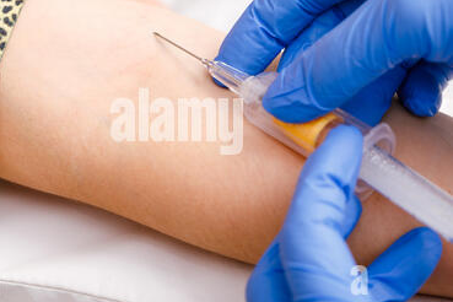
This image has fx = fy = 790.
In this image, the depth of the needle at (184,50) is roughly 38 centimetres.
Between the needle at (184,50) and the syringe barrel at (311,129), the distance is 7 centimetres.
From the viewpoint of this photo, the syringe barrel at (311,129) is 36 centimetres away.
